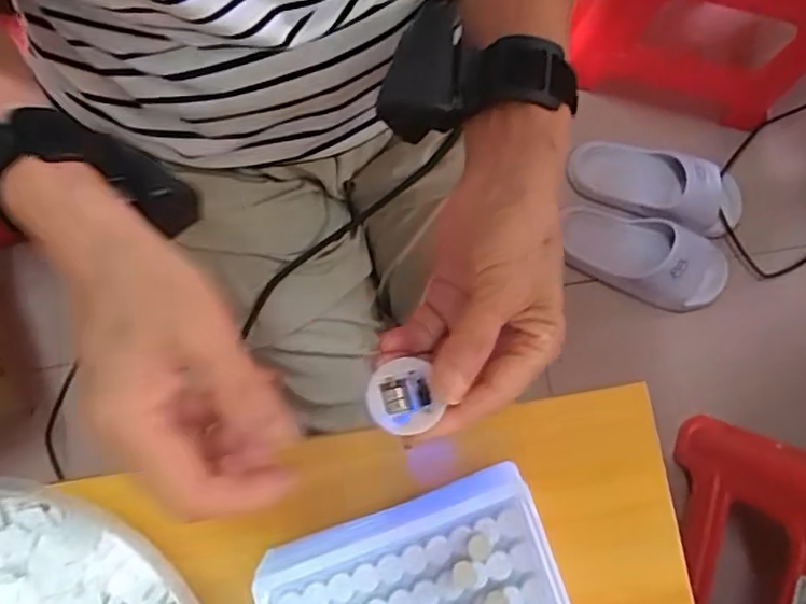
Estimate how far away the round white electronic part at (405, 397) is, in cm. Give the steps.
Opposite edges: (405, 357), (405, 437)
True size: about 3.4 cm
Apparent size = 437 - 357 = 80 px
Focal length: about 660 px
Depth = focal length * true size / apparent size = 660 * 3.4 / 80 = 28.1 cm
